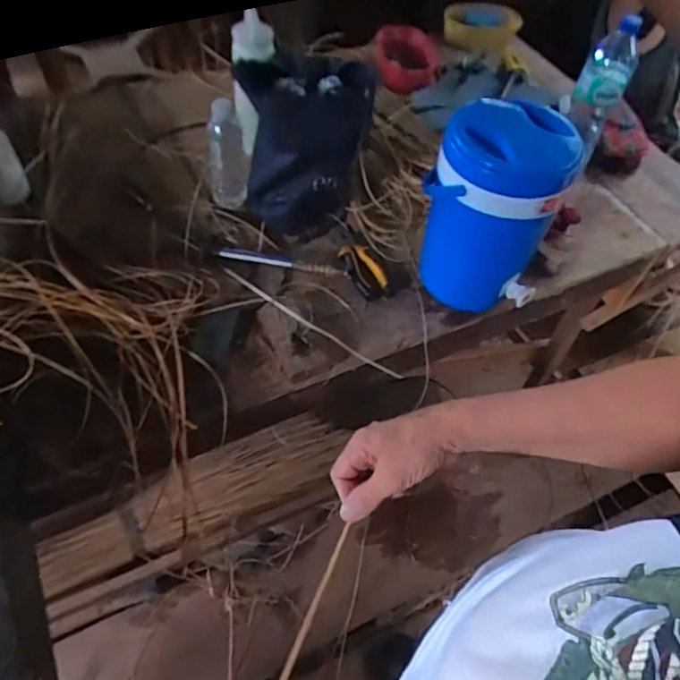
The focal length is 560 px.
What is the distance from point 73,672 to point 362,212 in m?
1.027

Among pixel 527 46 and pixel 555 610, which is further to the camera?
pixel 527 46

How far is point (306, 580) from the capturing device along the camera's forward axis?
1246 mm

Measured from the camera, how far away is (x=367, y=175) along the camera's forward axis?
0.932 metres

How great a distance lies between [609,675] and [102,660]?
1.155m

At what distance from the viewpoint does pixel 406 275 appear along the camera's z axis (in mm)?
870

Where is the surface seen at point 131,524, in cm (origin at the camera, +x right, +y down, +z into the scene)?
(-43.2, 38.4, 115.5)

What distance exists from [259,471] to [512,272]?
2.451 feet

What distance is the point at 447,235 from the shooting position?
788 mm

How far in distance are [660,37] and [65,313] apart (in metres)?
1.399

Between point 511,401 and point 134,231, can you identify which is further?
point 134,231

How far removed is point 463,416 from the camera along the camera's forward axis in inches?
18.95

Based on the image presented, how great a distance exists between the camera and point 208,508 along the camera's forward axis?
1.191 metres

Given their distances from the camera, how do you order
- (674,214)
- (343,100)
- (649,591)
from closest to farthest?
(649,591) → (343,100) → (674,214)

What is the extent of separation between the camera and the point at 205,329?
2.506 feet

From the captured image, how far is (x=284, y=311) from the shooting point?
781mm

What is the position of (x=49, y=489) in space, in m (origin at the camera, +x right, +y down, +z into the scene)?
(-0.341, 0.176, 0.653)

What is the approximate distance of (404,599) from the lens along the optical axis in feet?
4.017

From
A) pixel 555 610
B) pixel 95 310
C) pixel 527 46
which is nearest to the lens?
pixel 555 610

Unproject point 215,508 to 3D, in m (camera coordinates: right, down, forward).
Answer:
(-0.268, 0.363, 1.196)

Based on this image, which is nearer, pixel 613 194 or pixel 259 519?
pixel 613 194

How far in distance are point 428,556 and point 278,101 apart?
98.5cm

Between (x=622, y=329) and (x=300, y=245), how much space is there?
44.73 inches
